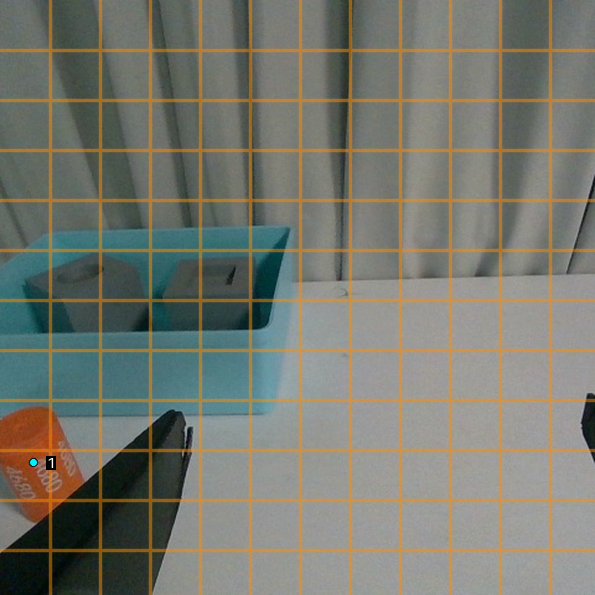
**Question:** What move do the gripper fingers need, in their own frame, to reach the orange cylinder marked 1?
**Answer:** 21.4 cm to the left, 20.1 cm down and 16.6 cm forward from the fingertips.

